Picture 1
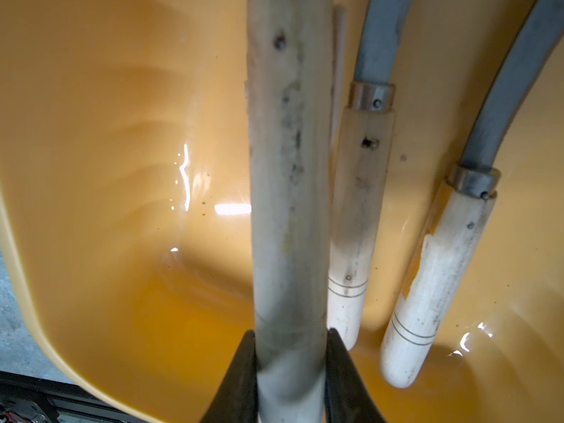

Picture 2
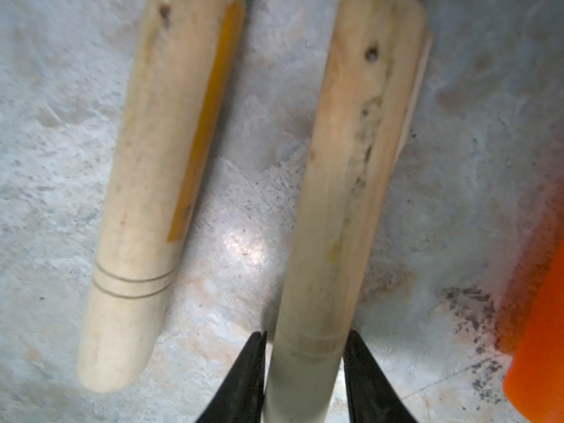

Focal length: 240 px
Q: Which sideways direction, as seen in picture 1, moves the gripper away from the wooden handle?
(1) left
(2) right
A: (1)
